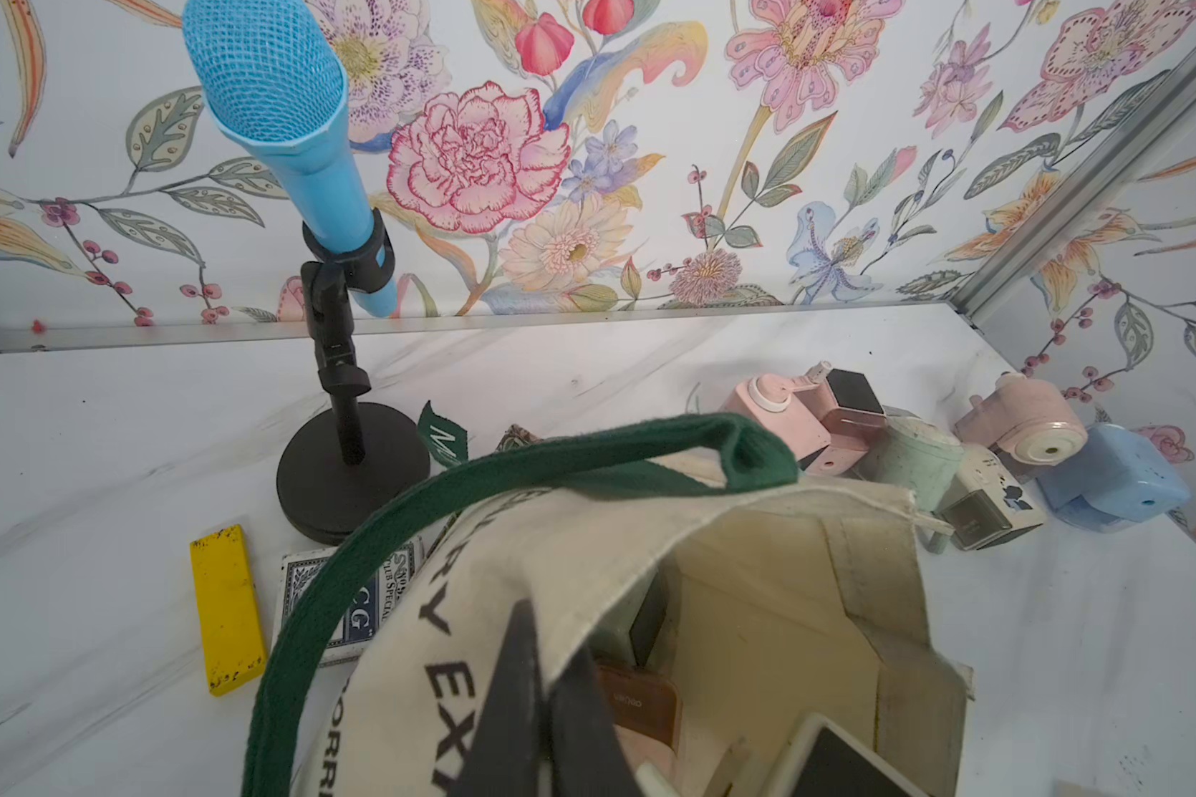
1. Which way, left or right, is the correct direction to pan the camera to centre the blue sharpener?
right
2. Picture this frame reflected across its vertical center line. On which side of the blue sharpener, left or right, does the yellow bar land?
right
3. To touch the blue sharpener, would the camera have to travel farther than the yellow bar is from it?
yes
